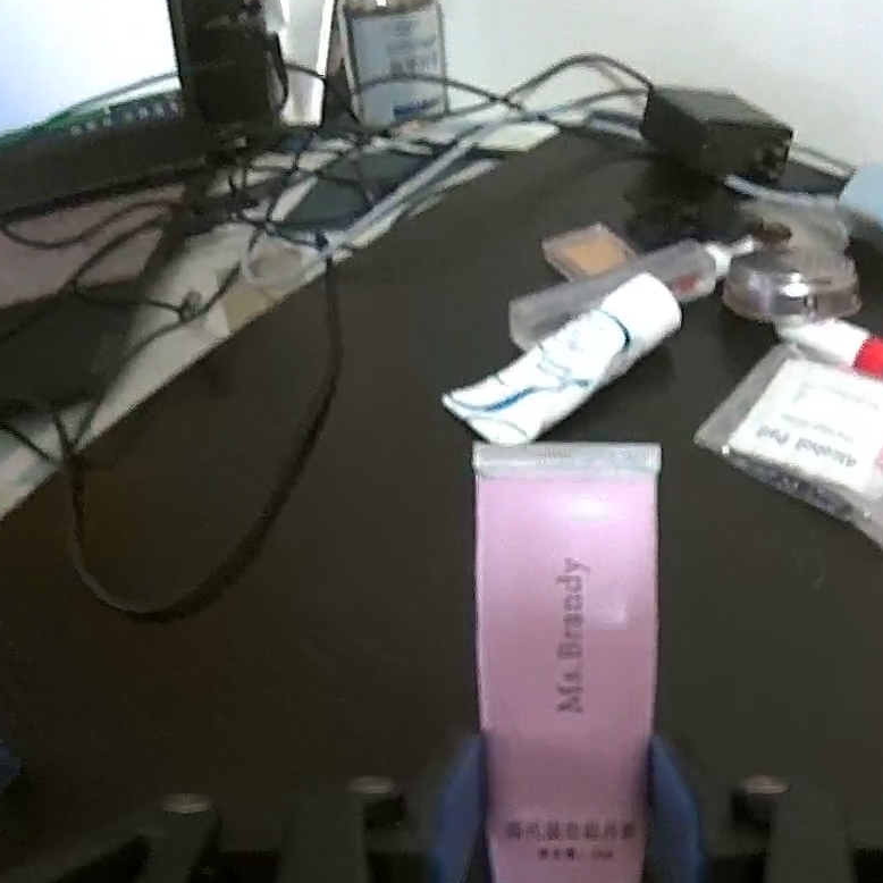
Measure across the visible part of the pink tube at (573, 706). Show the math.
True size ≈ 2.6 cm
Edge pixels: (480, 706), (653, 706)
Apparent size = 653 - 480 = 173 px
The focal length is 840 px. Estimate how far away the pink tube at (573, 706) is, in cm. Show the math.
Depth = focal length · true size / apparent size = 840 · 2.6 / 173 = 12.6 cm
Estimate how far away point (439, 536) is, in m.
0.254
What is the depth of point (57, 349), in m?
0.347
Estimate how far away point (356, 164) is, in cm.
48.7
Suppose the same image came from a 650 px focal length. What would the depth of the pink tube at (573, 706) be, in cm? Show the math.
Depth = focal length · true size / apparent size = 650 · 2.6 / 173 = 9.8 cm
